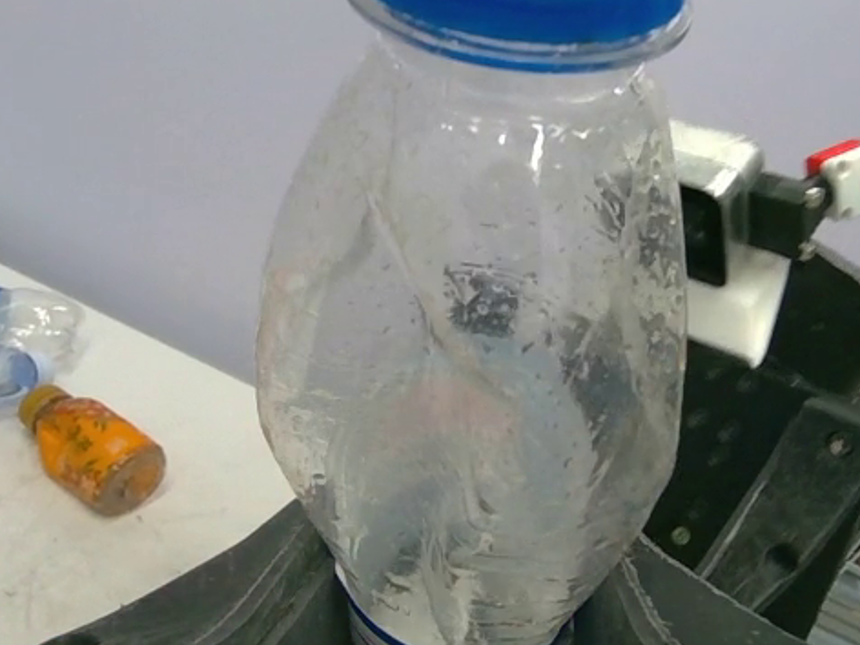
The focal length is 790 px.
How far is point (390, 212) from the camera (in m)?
0.075
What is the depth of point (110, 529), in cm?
60.0
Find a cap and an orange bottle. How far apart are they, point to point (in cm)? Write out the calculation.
Cap: pixel (529, 2), depth ≈ 6.4 cm
Orange bottle: pixel (104, 461), depth ≈ 58.2 cm
Gap in the image plane ≈ 29.8 cm
Depth gap = 58.2 - 6.4 = 51.8 cm
Total distance = sqrt(gap in the image plane^2 + depth gap^2) = sqrt(29.8^2 + 51.8^2) = 59.8 cm
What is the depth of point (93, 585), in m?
0.557
